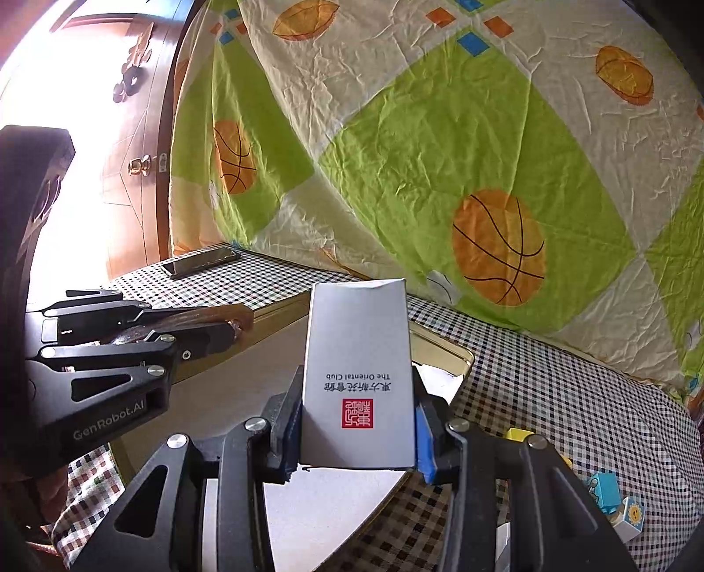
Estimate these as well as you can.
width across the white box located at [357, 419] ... 39 mm
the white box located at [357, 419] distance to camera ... 88 mm
